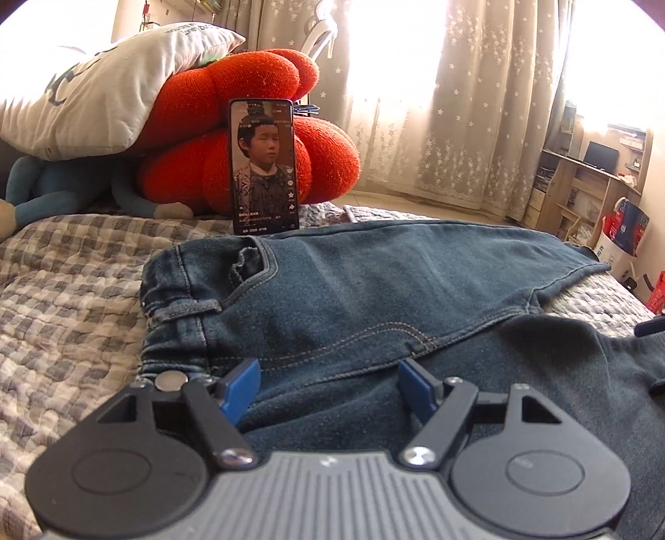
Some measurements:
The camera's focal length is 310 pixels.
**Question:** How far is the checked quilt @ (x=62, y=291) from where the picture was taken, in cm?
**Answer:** The checked quilt @ (x=62, y=291) sits about 20.8 centimeters away.

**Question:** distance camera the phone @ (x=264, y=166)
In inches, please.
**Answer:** Depth: 12.3 inches.

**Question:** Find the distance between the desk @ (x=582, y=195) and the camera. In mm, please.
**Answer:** About 1735 millimeters.

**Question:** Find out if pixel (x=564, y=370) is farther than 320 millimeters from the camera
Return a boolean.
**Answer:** false

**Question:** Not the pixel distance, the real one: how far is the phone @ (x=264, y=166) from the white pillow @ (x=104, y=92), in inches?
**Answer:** Around 9.1 inches.

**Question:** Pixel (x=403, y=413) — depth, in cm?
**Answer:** About 12.6 centimeters from the camera.

